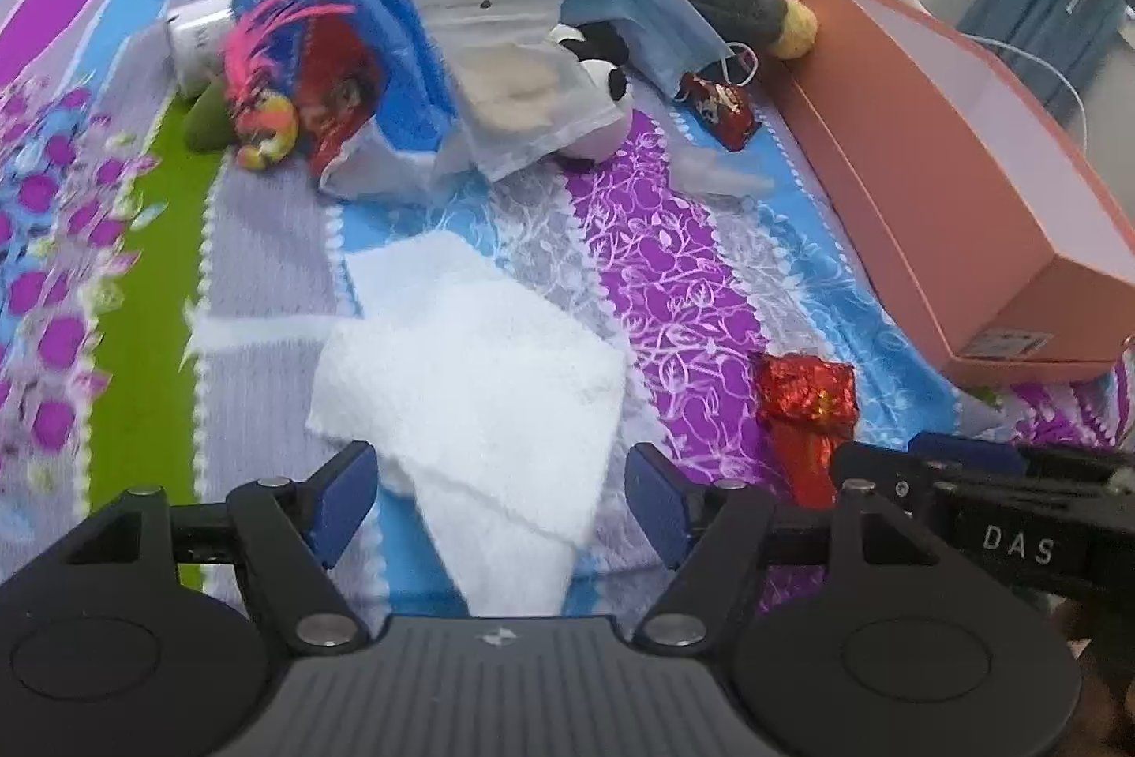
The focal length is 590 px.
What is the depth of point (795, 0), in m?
0.372
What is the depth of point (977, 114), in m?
0.478
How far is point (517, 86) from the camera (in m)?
0.268
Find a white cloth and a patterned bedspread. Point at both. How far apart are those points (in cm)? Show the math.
White cloth: pixel (488, 395), depth ≈ 22.0 cm
Patterned bedspread: pixel (50, 225), depth ≈ 22.9 cm
Offset in the image plane ≈ 23.3 cm
Depth offset = 22.9 - 22.0 = 0.9 cm
Distance = √(offset in the image plane² + depth offset²) = √(23.3² + 0.9²) = 23.3 cm
